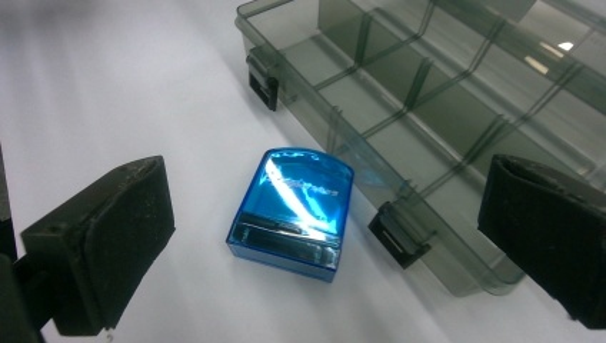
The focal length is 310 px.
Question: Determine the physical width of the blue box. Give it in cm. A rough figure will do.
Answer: To fit around the blue box, the fingers should spread 5 cm.

